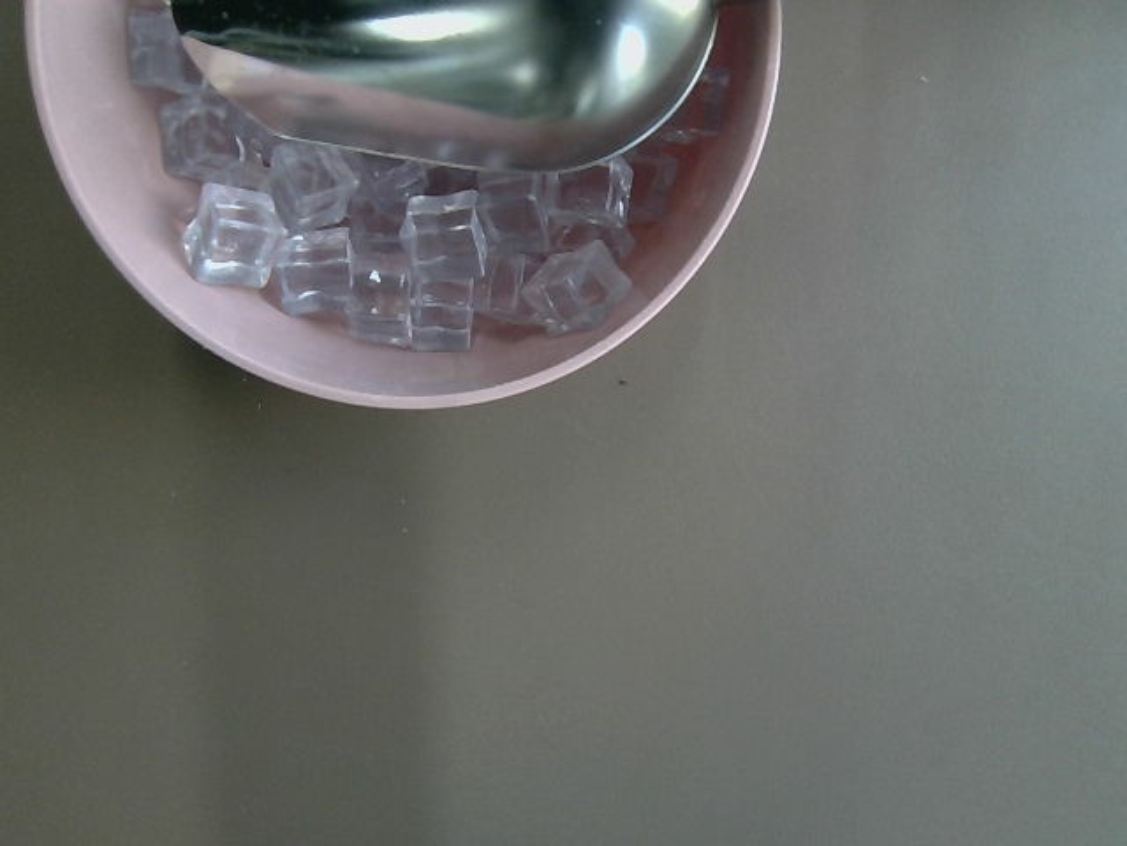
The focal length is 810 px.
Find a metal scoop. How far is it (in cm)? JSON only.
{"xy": [471, 83], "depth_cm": 22.1}
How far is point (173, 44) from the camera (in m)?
0.246
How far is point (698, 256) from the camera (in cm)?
22.4
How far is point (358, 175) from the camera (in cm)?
25.5
